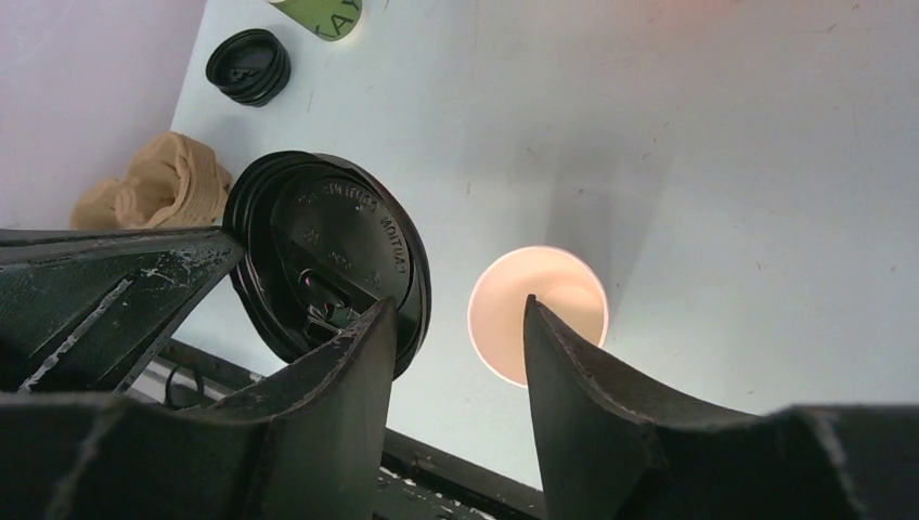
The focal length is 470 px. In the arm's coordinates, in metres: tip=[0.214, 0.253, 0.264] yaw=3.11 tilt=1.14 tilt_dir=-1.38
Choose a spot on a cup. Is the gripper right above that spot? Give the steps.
Cup: pixel (538, 270)
Spot straight below the gripper: (593, 337)
Error right in the image ~ -0.023 m
Error up in the image ~ 0.045 m
Image right, in the arm's axes = (cos(yaw), sin(yaw)) = (cos(3.11), sin(3.11)) = (-1.000, 0.032)
Image up, in the arm's axes = (-sin(yaw), cos(yaw)) = (-0.032, -1.000)
Move = error right * image right + error up * image up = -0.023 * (-1.000, 0.032) + 0.045 * (-0.032, -1.000) = (0.022, -0.046) m
New position = tip + move = (0.214, 0.253) + (0.022, -0.046) = (0.236, 0.207) m
Distance to move = sqrt(0.022**2 + (-0.046)**2) = 0.051 m
Lined up (within 0.02 m)? 0.051 >= 0.02, so no
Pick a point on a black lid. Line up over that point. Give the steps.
Black lid: pixel (320, 224)
Spot straight below the gripper: (593, 337)
Error right in the image ~ -0.051 m
Error up in the image ~ 0.032 m
Image right, in the arm's axes = (cos(yaw), sin(yaw)) = (cos(3.11), sin(3.11)) = (-1.000, 0.032)
Image up, in the arm's axes = (-sin(yaw), cos(yaw)) = (-0.032, -1.000)
Move = error right * image right + error up * image up = -0.051 * (-1.000, 0.032) + 0.032 * (-0.032, -1.000) = (0.050, -0.034) m
New position = tip + move = (0.214, 0.253) + (0.050, -0.034) = (0.264, 0.219) m
Distance to move = sqrt(0.050**2 + (-0.034)**2) = 0.060 m
Lined up before the move (within 0.02 m)? 0.060 >= 0.02, so no
